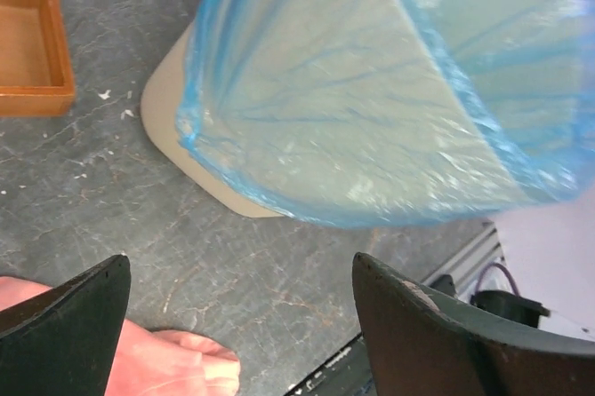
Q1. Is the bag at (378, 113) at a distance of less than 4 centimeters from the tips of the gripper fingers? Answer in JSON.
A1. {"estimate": false}

